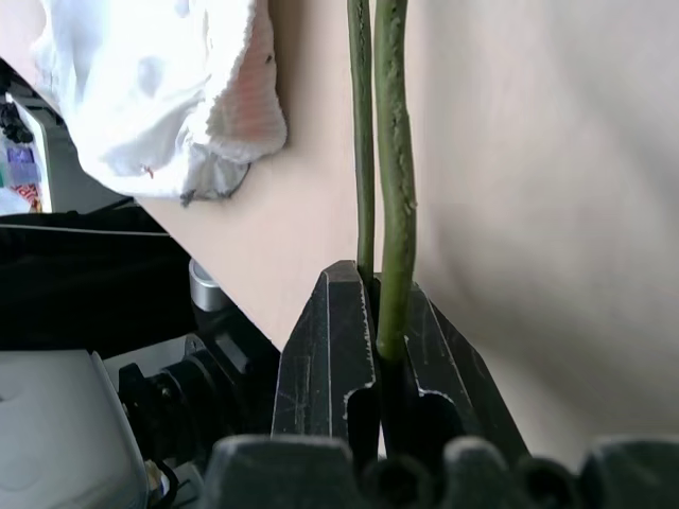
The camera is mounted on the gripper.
Estimate how far from the lens point (140, 167) is.
About 18.2 centimetres
Let me check the distance from point (140, 167) to point (590, 288).
About 17.4 centimetres
how far between point (493, 20) and point (132, 102)
About 14.9 centimetres
Distance between point (377, 340) and point (331, 77) please
About 8.5 centimetres
Which of these is closer to the viewer: point (331, 77) or point (377, 340)?
Point (377, 340)
Point (590, 288) closer than point (132, 102)?
Yes
Work out how far point (273, 66) is from the camera's viewpoint.
About 13.1 centimetres
